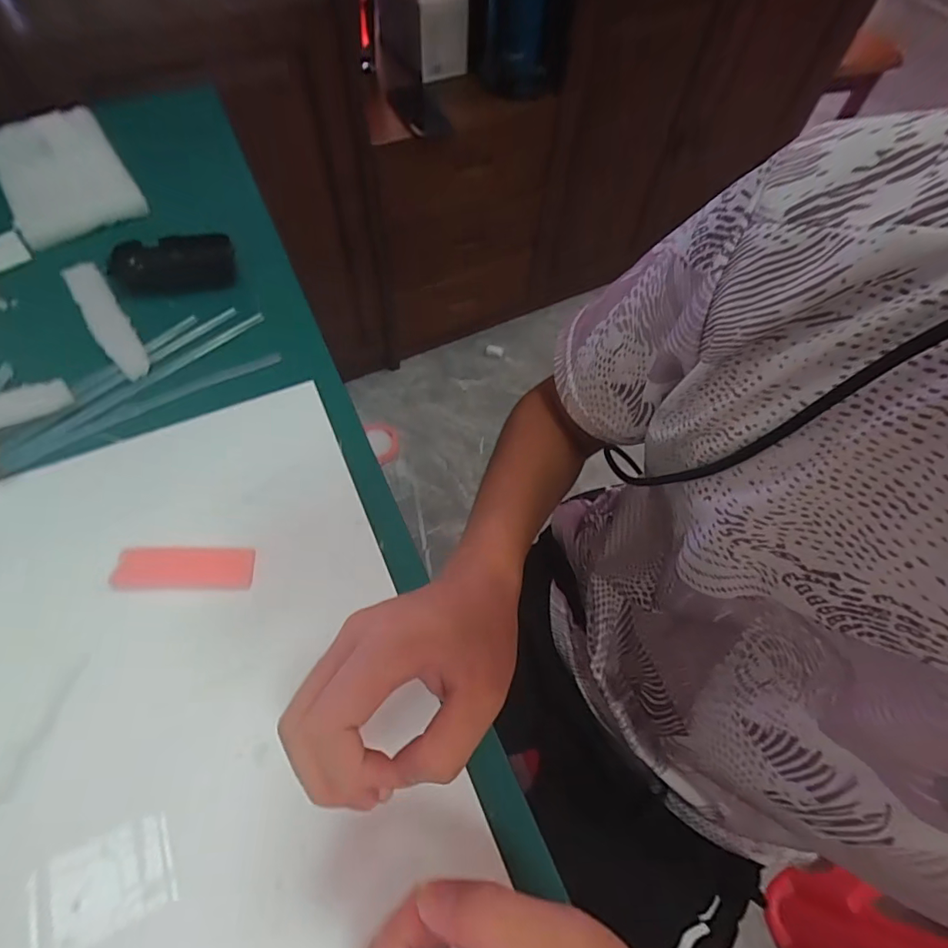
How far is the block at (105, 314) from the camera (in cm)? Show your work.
Opposite edges: (74, 266), (141, 378)
Physical size ≈ 11.8 cm
Size in the image = √((141 − 74)² + (378 − 266)²) = 131 px
Focal length ≈ 500 px
Distance from the camera = focal length × physical size / size in the image = 500 × 11.8 / 131 = 45.0 cm
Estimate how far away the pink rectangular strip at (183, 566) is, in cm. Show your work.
Opposite edges: (114, 568), (254, 567)
Physical size ≈ 9.8 cm
Size in the image = √((254 − 114)² + (568 − 567)²) = 140 px
Distance from the camera = focal length × physical size / size in the image = 500 × 9.8 / 140 = 35.0 cm
